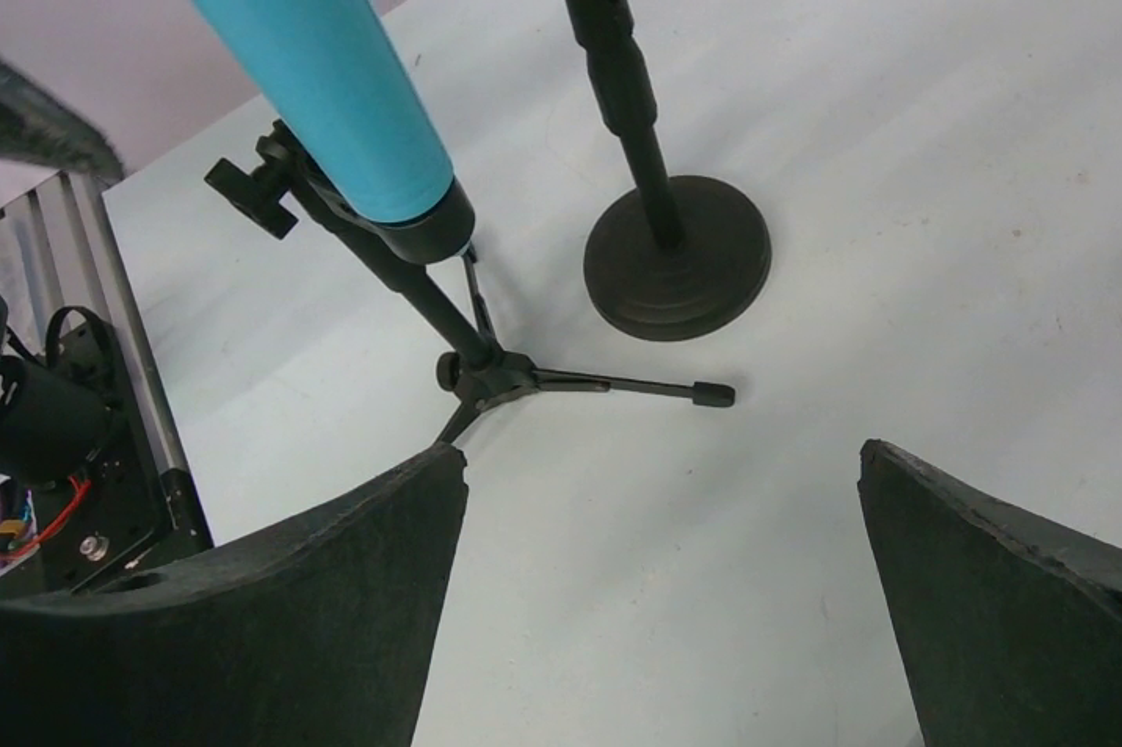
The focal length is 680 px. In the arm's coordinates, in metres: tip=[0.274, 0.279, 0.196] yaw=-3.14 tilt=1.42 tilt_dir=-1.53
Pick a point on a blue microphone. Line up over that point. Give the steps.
Blue microphone: pixel (309, 46)
Spot straight below the gripper: (749, 615)
Offset right in the picture ~ -0.062 m
Offset up in the picture ~ 0.071 m
Picture right, in the arm's axes = (cos(yaw), sin(yaw)) = (cos(-3.14), sin(-3.14)) = (-1.000, -0.002)
Picture up, in the arm's axes = (-sin(yaw), cos(yaw)) = (0.002, -1.000)
Move = offset right * picture right + offset up * picture up = -0.062 * (-1.000, -0.002) + 0.071 * (0.002, -1.000) = (0.062, -0.071) m
Target = tip + move = (0.274, 0.279) + (0.062, -0.071) = (0.336, 0.208) m
Length of the move = sqrt(0.062**2 + (-0.071)**2) = 0.094 m
Lined up before the move (within 0.02 m)? 0.094 >= 0.02, so no
